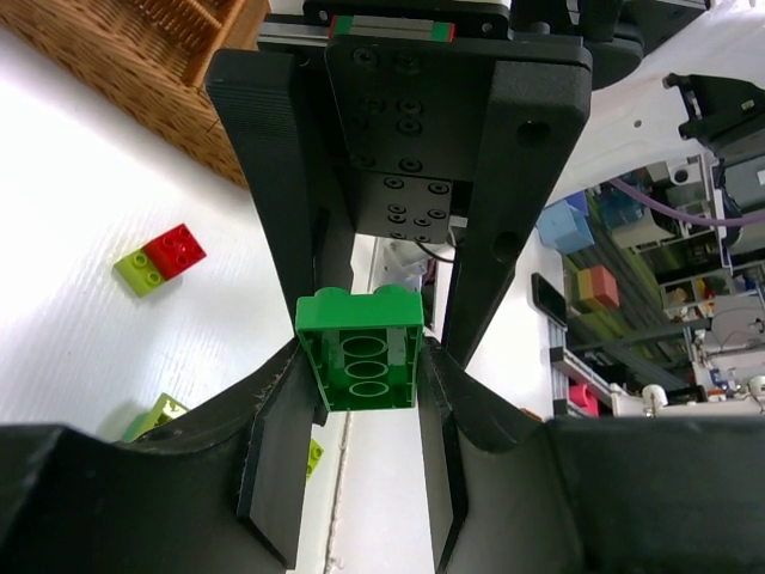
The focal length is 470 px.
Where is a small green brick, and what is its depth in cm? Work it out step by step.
Pixel: (136, 268)
Opposite edges: (126, 256), (153, 289)
Apparent size = sqrt((153 - 126)^2 + (289 - 256)^2) = 43 px
Real size ≈ 3.1 cm
Distance from the camera = focal length * real size / apparent size = 470 * 3.1 / 43 = 33.9 cm
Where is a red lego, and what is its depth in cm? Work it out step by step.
Pixel: (173, 251)
Opposite edges: (155, 265), (193, 238)
Apparent size = sqrt((193 - 155)^2 + (265 - 238)^2) = 47 px
Real size ≈ 3.4 cm
Distance from the camera = focal length * real size / apparent size = 470 * 3.4 / 47 = 34.0 cm
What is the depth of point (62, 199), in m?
0.34
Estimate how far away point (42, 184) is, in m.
0.33
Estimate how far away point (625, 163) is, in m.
0.42
